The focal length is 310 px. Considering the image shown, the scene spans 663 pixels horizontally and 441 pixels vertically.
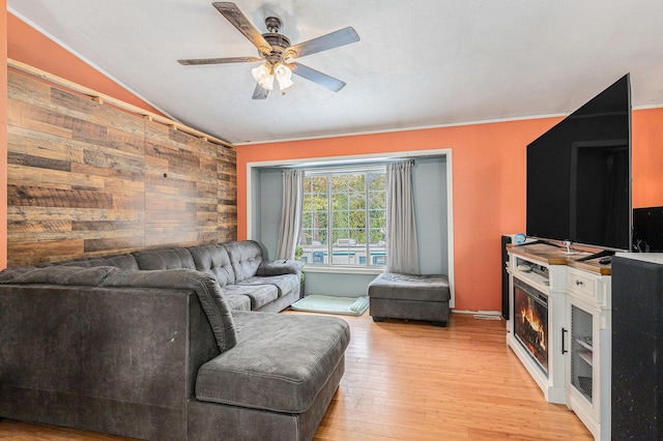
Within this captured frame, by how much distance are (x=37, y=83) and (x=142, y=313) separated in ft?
7.14

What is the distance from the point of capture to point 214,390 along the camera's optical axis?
1.51m

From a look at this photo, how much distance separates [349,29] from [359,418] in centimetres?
236

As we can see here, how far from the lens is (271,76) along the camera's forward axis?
231 cm

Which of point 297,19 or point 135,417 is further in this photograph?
point 297,19

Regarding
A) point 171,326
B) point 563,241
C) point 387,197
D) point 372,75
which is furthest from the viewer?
point 387,197

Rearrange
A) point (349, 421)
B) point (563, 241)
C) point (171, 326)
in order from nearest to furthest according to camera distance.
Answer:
point (171, 326) → point (349, 421) → point (563, 241)

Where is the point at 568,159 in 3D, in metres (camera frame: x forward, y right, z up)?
(2.22, 1.70, 0.44)

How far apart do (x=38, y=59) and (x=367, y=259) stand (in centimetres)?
429

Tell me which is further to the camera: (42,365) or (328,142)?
(328,142)

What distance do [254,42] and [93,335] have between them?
2.00 metres

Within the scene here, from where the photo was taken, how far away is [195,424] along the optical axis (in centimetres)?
154

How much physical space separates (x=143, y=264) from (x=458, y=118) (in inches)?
156

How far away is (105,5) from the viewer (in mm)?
2484

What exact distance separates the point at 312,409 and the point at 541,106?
3.90 m

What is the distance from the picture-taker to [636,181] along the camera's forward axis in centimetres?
344

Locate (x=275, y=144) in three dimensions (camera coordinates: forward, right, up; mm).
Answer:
(4875, -890, 1200)

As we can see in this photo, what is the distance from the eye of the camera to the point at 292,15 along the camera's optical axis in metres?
2.36

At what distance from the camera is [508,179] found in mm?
3859

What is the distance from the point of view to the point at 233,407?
59.5 inches

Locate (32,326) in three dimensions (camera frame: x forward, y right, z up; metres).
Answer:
(1.72, -1.67, -0.59)

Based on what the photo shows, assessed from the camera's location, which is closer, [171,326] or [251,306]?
[171,326]

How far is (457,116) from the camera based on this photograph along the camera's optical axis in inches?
152
